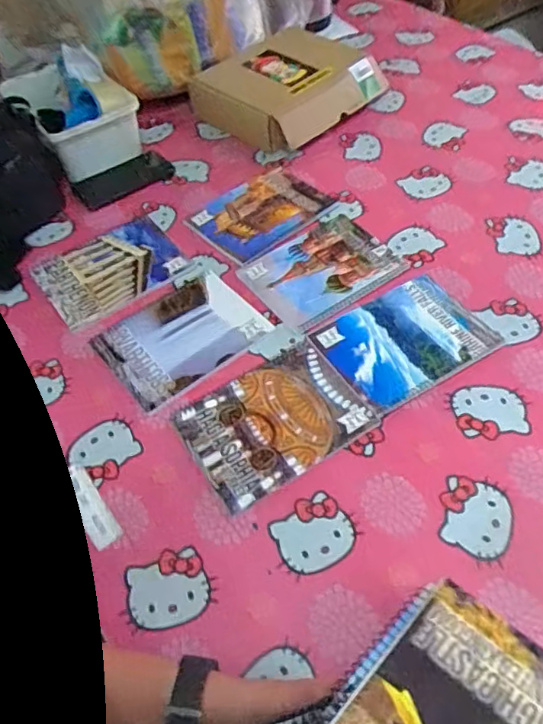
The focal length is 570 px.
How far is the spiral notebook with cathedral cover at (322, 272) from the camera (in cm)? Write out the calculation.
Edges: (264, 305), (374, 237)
Physical size ≈ 18.2 cm
Size in pixels = √((374 - 264)² + (305 - 237)²) = 129 px
Distance = focal length × physical size / size in pixels = 570 × 18.2 / 129 = 80.4 cm
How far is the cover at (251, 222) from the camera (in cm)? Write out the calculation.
Edges: (187, 222), (333, 198)
Physical size ≈ 23.0 cm
Size in pixels = √((333 - 187)² + (222 - 198)²) = 148 px
Distance = focal length × physical size / size in pixels = 570 × 23.0 / 148 = 88.6 cm
